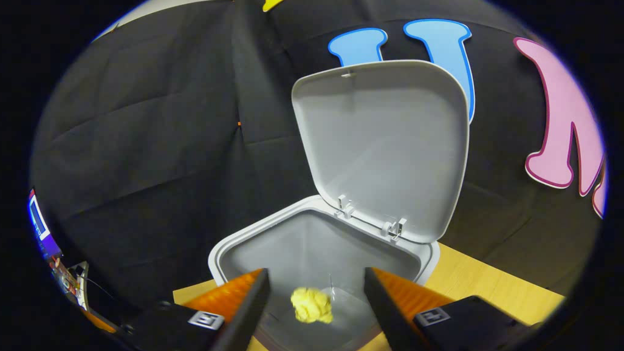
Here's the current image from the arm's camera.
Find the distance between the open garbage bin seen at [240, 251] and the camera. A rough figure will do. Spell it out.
Twenty-four centimetres
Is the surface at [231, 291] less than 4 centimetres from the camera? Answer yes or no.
No
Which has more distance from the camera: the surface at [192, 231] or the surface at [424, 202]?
The surface at [192, 231]
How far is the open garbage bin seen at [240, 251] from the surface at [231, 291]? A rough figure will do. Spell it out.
Sixteen centimetres
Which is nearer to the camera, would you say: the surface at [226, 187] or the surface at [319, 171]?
The surface at [319, 171]
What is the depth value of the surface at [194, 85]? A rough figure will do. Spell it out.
Sixty-three centimetres
